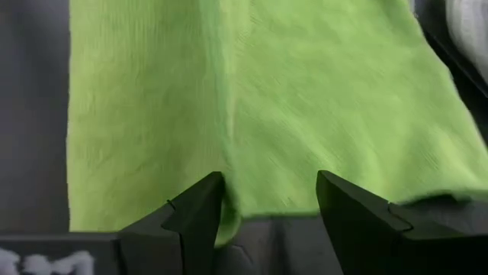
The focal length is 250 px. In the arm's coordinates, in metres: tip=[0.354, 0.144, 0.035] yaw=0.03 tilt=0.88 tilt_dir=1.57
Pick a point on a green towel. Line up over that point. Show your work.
Green towel: at (268, 91)
Spot straight below the gripper: (260, 202)
Gap right in the picture ≈ 0.007 m
Gap up in the picture ≈ 0.072 m
Picture right, in the arm's axes = (cos(yaw), sin(yaw)) = (cos(0.03), sin(0.03)) = (1.000, 0.030)
Picture up, in the arm's axes = (-sin(yaw), cos(yaw)) = (-0.030, 1.000)
Move = gap right · picture right + gap up · picture up = 0.007 · (1.000, 0.030) + 0.072 · (-0.030, 1.000) = (0.005, 0.072) m
Goal = tip + move = (0.354, 0.144) + (0.005, 0.072) = (0.359, 0.216) m
Length of the move = √(0.005² + 0.072²) = 0.072 m
Lined up already (within 0.02 m)? 0.072 ≥ 0.02, so no
